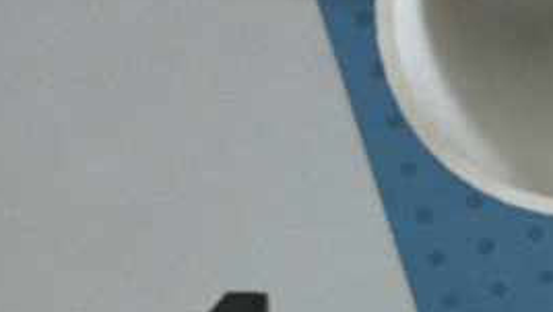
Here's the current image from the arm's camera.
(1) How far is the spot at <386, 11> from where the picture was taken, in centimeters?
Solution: It's roughly 14.3 centimeters from the lens.
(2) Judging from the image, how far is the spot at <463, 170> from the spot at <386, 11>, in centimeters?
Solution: About 3.1 centimeters.
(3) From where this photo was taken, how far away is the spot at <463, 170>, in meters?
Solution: Maybe 0.152 meters.
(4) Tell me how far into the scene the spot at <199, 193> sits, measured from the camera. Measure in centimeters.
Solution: Roughly 25.2 centimeters.
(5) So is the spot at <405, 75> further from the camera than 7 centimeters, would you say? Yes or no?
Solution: yes
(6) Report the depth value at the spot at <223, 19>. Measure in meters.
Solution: Somewhere near 0.232 meters.
